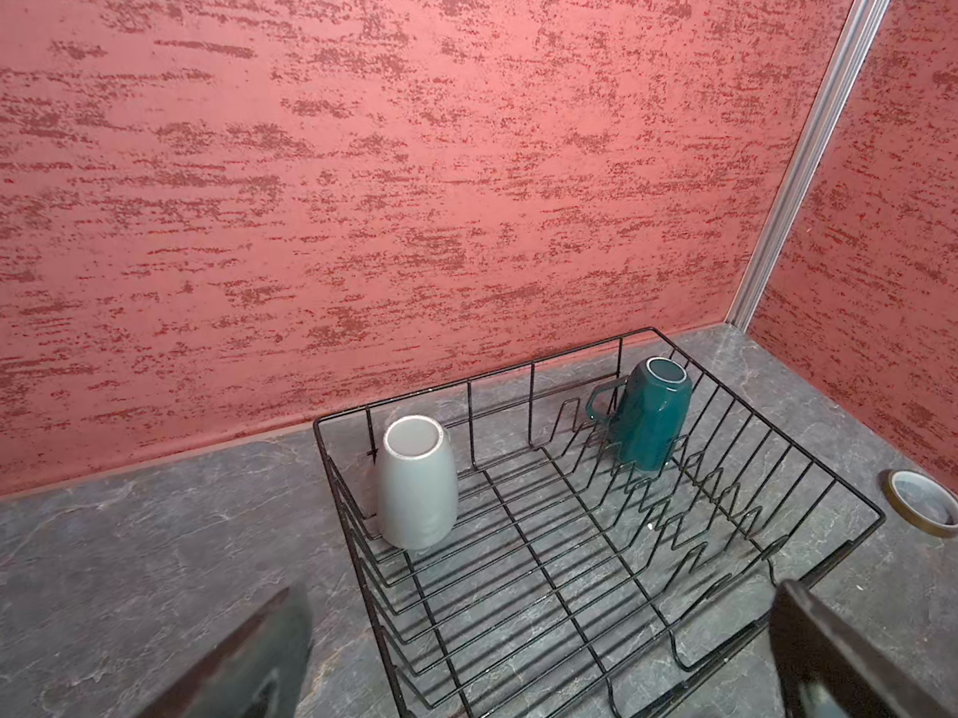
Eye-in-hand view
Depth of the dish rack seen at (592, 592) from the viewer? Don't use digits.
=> forty-seven centimetres
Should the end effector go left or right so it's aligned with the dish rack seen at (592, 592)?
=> right
